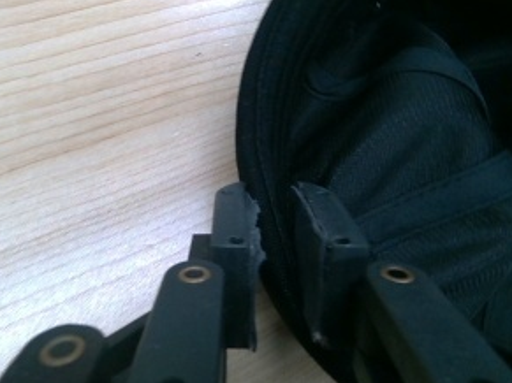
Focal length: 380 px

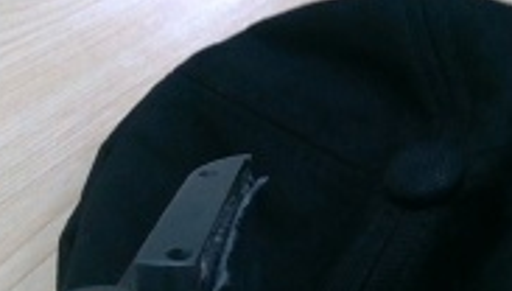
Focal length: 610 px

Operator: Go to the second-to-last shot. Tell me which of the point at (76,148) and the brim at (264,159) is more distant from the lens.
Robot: Probably the point at (76,148).
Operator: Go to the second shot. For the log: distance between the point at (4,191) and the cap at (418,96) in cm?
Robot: 15.4 cm or so.
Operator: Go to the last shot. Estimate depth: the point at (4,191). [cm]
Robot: The camera is 23.4 cm from the point at (4,191).
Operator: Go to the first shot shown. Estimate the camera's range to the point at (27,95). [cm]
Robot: Depth: 13.7 cm.
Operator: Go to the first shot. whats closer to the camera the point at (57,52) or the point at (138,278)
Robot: Should be the point at (138,278).
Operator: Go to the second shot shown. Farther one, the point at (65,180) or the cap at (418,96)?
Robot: The farther one is the point at (65,180).
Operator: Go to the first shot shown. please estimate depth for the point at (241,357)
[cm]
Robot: Close to 11.8 cm.
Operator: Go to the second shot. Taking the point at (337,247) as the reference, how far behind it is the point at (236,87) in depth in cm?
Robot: Something like 3.4 cm.
